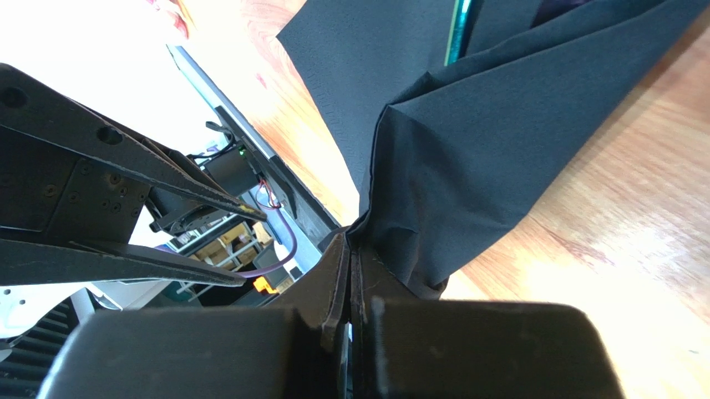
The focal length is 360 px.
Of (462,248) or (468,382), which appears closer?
(468,382)

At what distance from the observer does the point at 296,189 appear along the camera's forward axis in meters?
0.42

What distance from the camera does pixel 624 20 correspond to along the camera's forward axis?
0.07 m

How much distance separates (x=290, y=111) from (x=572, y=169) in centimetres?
21.8

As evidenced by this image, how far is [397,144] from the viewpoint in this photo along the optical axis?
0.397 ft

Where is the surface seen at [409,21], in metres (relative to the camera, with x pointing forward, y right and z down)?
(0.121, 0.020, -0.060)

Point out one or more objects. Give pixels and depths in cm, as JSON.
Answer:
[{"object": "napkin", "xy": [467, 142], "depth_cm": 11.2}]

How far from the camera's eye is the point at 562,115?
0.291 ft

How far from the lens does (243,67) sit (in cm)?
31.8

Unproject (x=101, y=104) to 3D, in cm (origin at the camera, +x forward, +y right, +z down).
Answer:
(65.0, -45.7, -17.2)

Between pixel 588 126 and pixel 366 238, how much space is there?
0.256 ft

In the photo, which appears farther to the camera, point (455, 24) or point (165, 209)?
point (165, 209)

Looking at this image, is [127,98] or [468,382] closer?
[468,382]

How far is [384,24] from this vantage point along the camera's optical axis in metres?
0.13

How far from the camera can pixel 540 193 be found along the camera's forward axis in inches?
4.37

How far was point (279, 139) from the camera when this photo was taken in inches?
14.12

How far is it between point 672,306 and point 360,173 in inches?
6.48

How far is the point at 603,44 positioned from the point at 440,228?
0.09m
